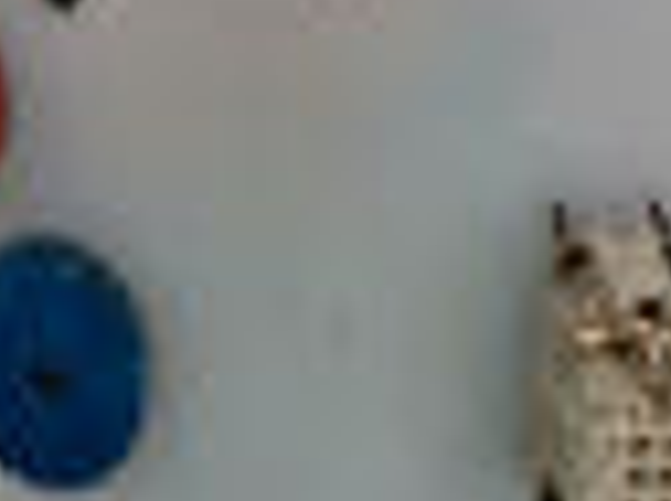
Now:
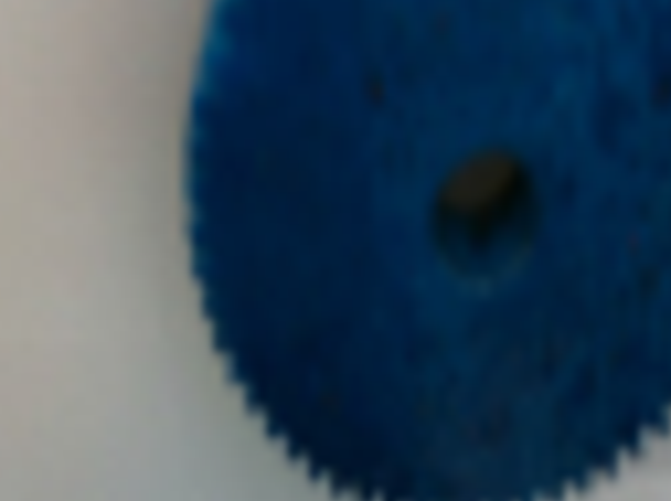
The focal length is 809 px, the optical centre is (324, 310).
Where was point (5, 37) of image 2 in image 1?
out of view
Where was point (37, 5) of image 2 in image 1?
out of view
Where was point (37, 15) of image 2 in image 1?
out of view
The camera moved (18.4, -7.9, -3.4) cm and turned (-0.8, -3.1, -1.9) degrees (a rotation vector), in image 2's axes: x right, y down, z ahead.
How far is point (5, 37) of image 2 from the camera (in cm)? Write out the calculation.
Match in image 1: out of view, so can't triangulate
Depth by eye ≈ 19.9 cm
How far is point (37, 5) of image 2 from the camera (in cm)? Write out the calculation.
Match in image 1: out of view, so can't triangulate
Depth by eye ≈ 19.6 cm
